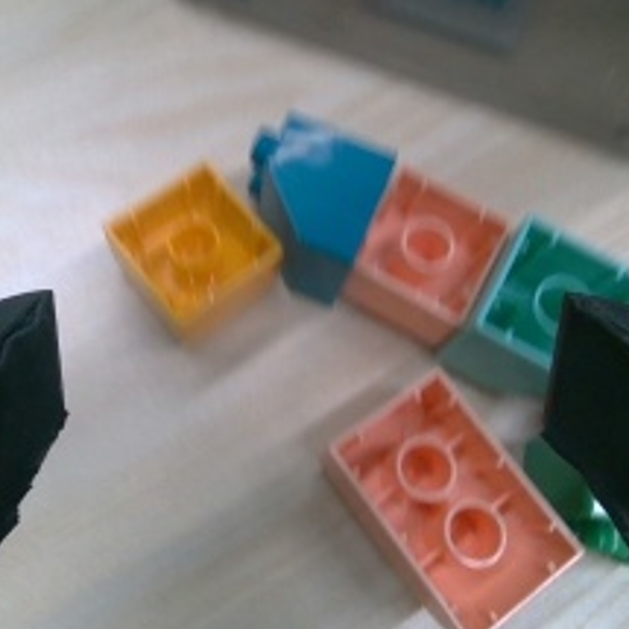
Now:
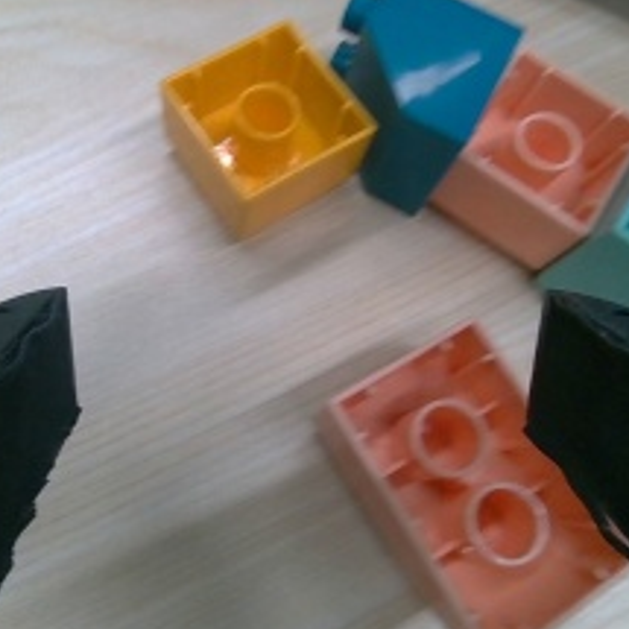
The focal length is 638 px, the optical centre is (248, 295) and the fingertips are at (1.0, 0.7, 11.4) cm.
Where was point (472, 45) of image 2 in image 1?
[352, 177]
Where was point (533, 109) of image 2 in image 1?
[417, 216]
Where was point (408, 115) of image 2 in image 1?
[305, 238]
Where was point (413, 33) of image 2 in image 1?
[304, 170]
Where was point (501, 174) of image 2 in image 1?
[389, 278]
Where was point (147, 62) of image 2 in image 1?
[98, 195]
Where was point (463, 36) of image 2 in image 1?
[344, 170]
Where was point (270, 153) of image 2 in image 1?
[199, 272]
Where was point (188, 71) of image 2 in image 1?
[124, 212]
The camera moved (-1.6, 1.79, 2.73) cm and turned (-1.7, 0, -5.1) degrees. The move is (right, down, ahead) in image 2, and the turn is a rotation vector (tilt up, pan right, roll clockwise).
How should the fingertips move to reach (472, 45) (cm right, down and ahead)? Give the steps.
In image 1: (352, 177)
Lens distortion: small
With the camera's turn undone = (352, 177) rotated by (1.7, 0, 5.1) degrees = (364, 167)
Disparity in y = 167 - 45 = 122 px
Pixels from centre = 167 - 295 = -128 px
Depth = (focal length * move down - pixels from centre * move ahead) / disparity = (638 * 1.79 - (-128) * 2.73) / 122 = (1142.02 - (-349.44)) / 122 = 1491.46 / 122 = 12.2 cm
Right of the camera = (x - centre x) * depth / focal length = (472 - 248) * 12.2 / 638 = 4.3 cm
Down from the camera = (y - centre y) * depth / focal length = (45 - 295) * 12.2 / 638 = -4.8 cm
From the fingertips = (right, down, depth) - fingertips = (4.3, -4.8, 12.2) - (1.0, 0.7, 11.4) = (3.3, -5.5, 0.8) cm
Would closing now pinch that exact spot? no
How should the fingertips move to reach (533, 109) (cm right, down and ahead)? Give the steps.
In image 1: (417, 216)
Lens distortion: small
With the camera's turn undone = (417, 216) rotated by (1.7, 0, 5.1) degrees = (425, 212)
Disparity in x = 425 - 533 = -108 px
Pixels from centre = 425 - 248 = 177 px
Depth = (focal length * move right - pixels from centre * move ahead) / disparity = (638 * (-1.6) - 177 * 2.73) / (-108) = (-1020.8 - 483.21) / (-108) = -1504.01 / (-108) = 13.9 cm
Right of the camera = (x - centre x) * depth / focal length = (533 - 248) * 13.9 / 638 = 6.2 cm
Down from the camera = (y - centre y) * depth / focal length = (109 - 295) * 13.9 / 638 = -4.1 cm
From the fingertips = (right, down, depth) - fingertips = (6.2, -4.1, 13.9) - (1.0, 0.7, 11.4) = (5.2, -4.8, 2.5) cm
Would closing now pinch that exact spot? no
